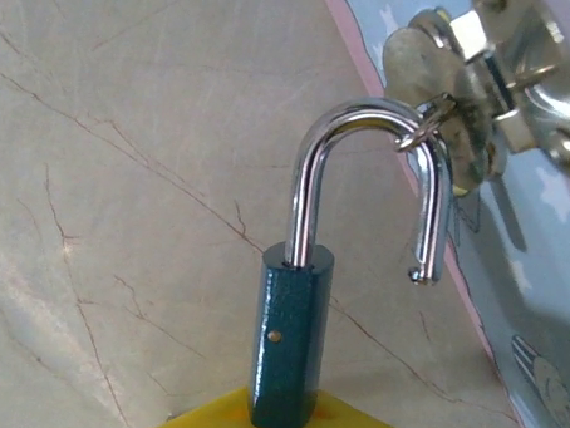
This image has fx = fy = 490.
the spot at pixel x=251, y=305 camera distance = 10.9 centimetres
d(the spot at pixel x=42, y=281, the spot at pixel x=251, y=305) = 4.7 centimetres
the spot at pixel x=42, y=281 camera range = 10.7 centimetres
the spot at pixel x=328, y=80 z distance from camera = 10.6 centimetres
the spot at pixel x=328, y=80 ↔ the spot at pixel x=426, y=323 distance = 5.7 centimetres
